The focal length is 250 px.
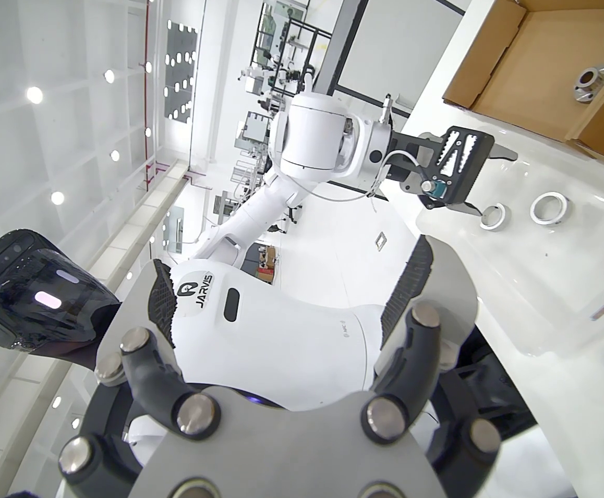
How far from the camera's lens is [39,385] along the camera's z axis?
115.18 inches

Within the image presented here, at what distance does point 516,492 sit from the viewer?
1.837 feet

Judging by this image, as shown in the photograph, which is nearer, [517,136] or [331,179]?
[331,179]

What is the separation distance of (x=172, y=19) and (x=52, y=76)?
253.6cm

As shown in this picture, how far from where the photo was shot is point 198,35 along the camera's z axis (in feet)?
14.400

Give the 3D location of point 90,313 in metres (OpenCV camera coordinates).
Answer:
(-0.363, 0.110, 0.406)

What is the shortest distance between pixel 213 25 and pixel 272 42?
1.137 metres

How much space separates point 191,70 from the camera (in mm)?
4780

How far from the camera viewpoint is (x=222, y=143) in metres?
5.338

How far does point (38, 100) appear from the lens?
2839 mm

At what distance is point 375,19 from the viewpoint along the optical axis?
30.81 inches

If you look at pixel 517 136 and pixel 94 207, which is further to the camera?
pixel 94 207

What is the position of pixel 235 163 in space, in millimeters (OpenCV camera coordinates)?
(-1558, -1899, 5518)

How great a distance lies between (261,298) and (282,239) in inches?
171.78

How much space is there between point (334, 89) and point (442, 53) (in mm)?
414

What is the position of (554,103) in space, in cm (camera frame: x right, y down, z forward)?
(40.0, -23.0, 36.8)

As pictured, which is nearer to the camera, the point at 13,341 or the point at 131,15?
the point at 13,341

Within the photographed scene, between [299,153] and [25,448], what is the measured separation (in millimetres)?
4978

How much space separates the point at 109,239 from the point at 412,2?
566.2cm

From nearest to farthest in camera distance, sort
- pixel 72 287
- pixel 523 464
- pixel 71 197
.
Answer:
pixel 72 287 → pixel 523 464 → pixel 71 197

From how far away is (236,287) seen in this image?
0.453 m

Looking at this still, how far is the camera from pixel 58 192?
11.418 feet

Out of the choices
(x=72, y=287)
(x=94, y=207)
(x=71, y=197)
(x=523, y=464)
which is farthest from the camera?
(x=94, y=207)
